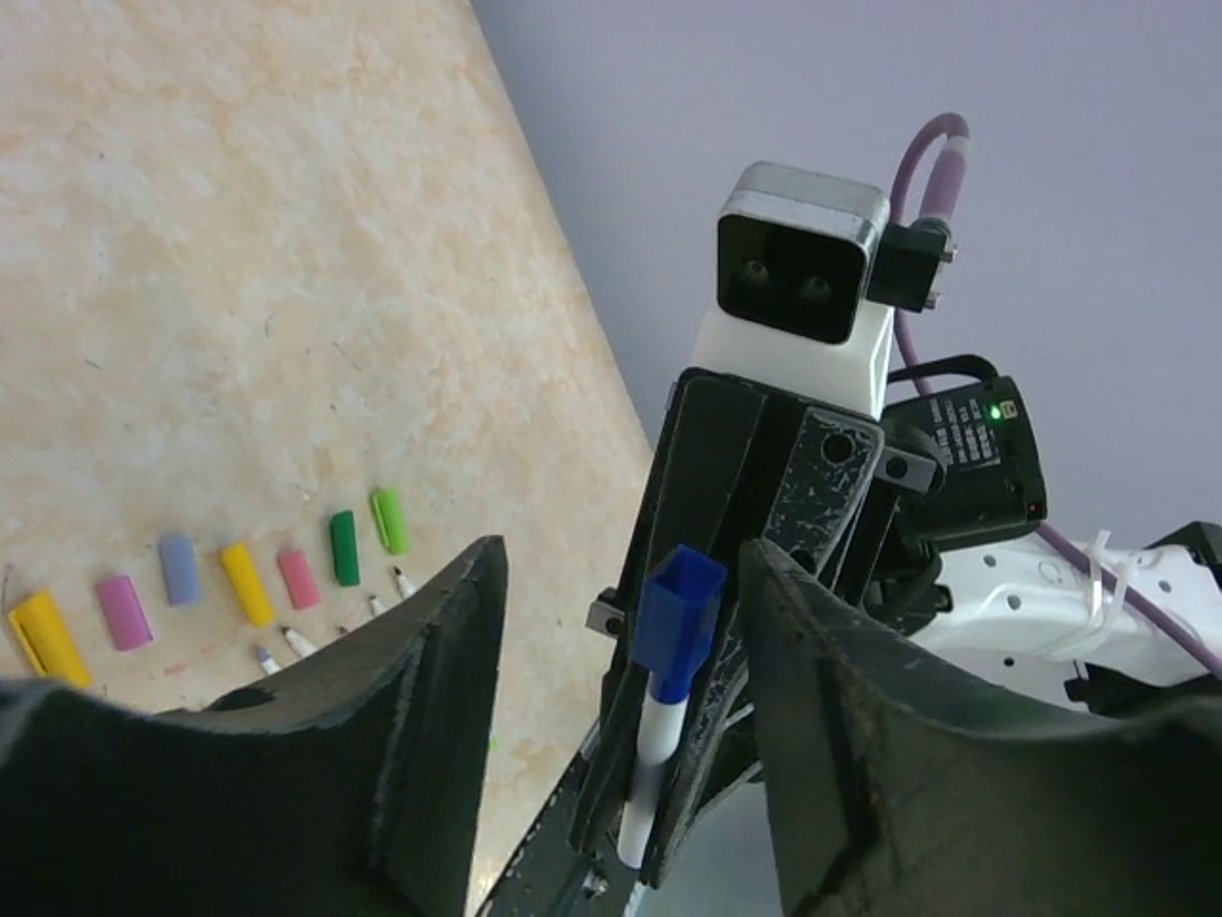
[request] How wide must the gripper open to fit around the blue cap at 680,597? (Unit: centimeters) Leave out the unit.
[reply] 1.6
